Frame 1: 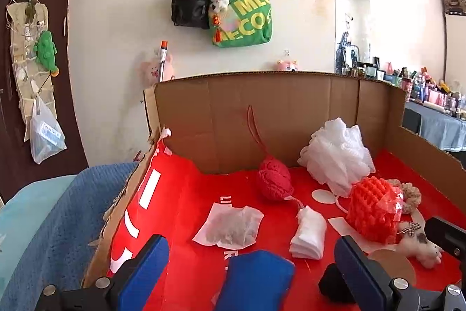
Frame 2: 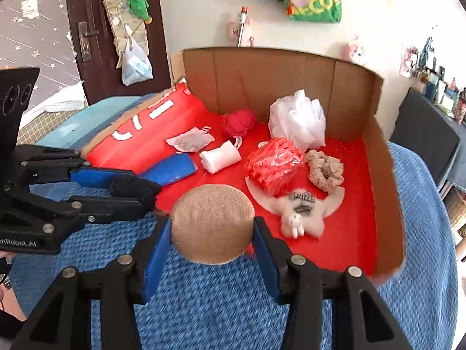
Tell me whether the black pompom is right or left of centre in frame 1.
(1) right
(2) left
(1) right
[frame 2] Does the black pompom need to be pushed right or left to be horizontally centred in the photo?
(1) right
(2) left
(1) right
